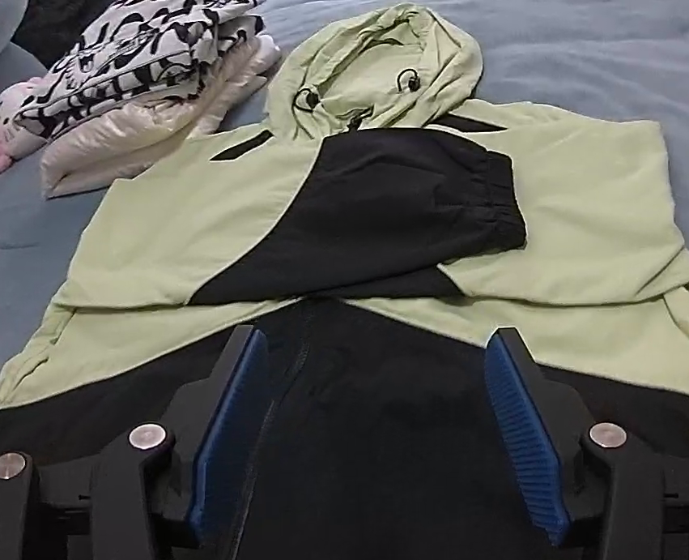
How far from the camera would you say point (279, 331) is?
42.7 centimetres

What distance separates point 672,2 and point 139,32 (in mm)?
993

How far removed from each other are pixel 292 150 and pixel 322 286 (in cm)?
24.1

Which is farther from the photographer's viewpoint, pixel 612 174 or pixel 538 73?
pixel 538 73

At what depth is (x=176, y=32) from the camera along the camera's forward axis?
2.219 ft

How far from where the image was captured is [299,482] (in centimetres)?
32.6

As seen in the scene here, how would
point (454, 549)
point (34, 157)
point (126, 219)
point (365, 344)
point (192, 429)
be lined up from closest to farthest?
point (192, 429), point (454, 549), point (365, 344), point (126, 219), point (34, 157)

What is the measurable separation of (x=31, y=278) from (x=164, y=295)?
0.897 ft

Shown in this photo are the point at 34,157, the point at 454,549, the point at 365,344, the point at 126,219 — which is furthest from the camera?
the point at 34,157

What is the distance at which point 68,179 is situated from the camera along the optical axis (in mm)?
737

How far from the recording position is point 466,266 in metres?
0.43

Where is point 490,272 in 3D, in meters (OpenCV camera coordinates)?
(0.125, -0.005, 0.420)

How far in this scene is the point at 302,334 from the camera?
41.8 cm

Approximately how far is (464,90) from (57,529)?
2.196 ft

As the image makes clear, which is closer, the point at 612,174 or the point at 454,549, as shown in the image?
the point at 454,549

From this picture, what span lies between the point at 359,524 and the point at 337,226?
0.941ft

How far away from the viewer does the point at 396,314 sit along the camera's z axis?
1.360ft

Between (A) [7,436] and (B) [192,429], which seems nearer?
(B) [192,429]

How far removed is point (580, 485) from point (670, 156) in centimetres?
51.5

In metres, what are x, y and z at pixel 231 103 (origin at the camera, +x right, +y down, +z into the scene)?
(-0.185, -0.281, 0.765)

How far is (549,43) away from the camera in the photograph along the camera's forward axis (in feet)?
2.25

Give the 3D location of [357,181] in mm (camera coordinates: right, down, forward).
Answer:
(13, -103, 517)

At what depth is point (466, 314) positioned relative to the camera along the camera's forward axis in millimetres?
398
